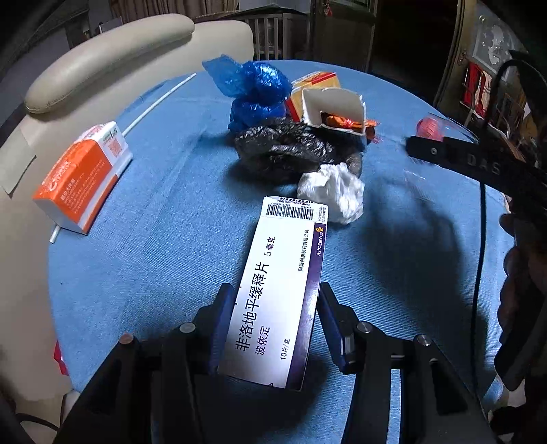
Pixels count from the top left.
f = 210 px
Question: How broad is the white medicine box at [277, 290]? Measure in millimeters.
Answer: I'd estimate 43 mm.

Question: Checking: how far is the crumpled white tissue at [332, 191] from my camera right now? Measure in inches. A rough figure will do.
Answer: The camera is 6 in from the crumpled white tissue at [332, 191].

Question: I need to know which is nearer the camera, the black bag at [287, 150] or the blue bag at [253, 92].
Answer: the black bag

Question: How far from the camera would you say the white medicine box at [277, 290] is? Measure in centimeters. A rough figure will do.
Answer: Looks like 11 cm.

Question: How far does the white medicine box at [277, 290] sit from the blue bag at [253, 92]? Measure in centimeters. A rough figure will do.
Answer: Estimated: 18 cm.

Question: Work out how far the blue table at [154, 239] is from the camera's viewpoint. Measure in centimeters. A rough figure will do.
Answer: Roughly 17 cm from the viewpoint.

